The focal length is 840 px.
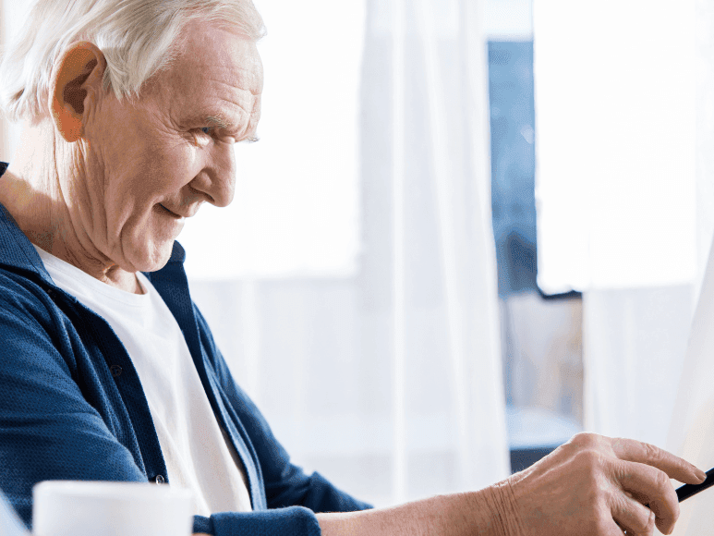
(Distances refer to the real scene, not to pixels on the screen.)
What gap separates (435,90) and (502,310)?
54 cm

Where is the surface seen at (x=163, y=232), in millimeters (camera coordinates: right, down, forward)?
(-243, -43, 1052)

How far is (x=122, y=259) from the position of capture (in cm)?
103

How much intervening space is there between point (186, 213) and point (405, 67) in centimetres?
94

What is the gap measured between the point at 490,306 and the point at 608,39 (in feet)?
2.11

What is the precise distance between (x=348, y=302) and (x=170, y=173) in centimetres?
89

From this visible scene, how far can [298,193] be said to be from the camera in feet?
5.98

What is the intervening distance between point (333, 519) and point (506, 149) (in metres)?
1.43

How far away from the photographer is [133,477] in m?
0.73

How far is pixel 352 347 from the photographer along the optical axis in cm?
184

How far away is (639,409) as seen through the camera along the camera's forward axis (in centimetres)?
186

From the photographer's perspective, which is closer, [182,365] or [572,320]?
[182,365]

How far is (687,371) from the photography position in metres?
1.27

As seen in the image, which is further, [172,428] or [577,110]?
[577,110]

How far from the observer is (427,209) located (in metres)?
1.86

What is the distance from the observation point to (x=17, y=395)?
2.42ft

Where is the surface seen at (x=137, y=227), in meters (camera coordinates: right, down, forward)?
(-0.26, -0.05, 1.00)

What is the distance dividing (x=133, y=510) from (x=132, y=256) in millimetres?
626

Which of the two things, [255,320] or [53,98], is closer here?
[53,98]

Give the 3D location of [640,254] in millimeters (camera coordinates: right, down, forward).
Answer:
(632, -27, 1893)

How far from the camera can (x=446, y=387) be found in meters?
1.84
